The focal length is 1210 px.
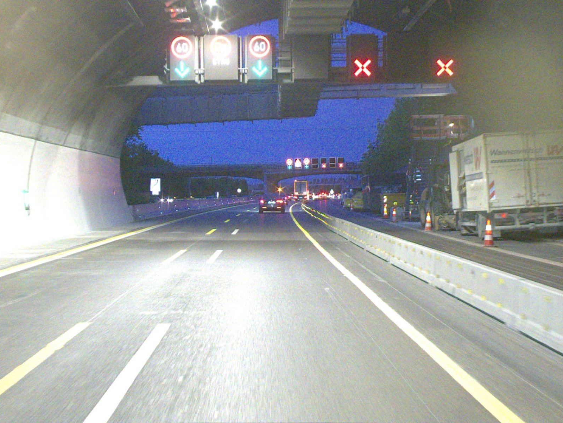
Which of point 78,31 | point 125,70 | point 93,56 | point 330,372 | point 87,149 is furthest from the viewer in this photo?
point 87,149

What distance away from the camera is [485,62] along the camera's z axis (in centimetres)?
4004

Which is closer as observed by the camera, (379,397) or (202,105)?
(379,397)

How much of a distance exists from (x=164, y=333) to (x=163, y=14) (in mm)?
23743

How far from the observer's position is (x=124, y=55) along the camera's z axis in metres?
37.1

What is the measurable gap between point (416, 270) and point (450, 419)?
14.3 metres

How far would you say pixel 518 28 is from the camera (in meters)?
35.6

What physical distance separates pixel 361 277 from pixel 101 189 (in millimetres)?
26847

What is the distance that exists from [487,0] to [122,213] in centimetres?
2282

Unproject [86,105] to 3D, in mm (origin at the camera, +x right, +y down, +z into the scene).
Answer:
(-6125, -3280, 37664)

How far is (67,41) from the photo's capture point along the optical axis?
29678 mm

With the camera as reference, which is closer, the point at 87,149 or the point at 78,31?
the point at 78,31

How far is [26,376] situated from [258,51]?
30620 mm

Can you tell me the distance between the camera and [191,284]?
770 inches

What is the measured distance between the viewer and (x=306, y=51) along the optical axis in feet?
130

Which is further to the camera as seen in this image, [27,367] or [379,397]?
[27,367]

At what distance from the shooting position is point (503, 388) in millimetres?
9447

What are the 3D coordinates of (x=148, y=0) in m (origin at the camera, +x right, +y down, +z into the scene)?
(-3.60, -5.66, 32.63)

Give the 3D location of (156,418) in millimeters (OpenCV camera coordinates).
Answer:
(-852, 1395, 8172)

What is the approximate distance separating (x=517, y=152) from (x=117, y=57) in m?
12.2

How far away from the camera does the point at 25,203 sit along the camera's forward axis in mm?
32720

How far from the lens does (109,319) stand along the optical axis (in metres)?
14.4

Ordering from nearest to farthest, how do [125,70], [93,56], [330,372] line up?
[330,372], [93,56], [125,70]
